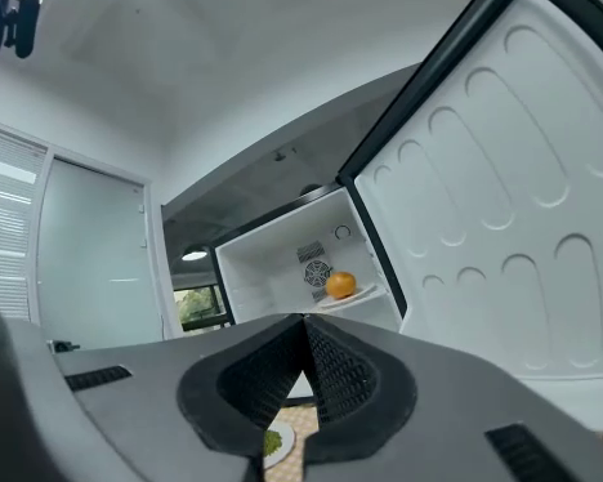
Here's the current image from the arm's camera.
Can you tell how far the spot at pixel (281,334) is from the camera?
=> roughly 89 mm
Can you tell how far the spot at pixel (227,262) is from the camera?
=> roughly 524 mm
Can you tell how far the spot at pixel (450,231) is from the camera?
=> roughly 205 mm
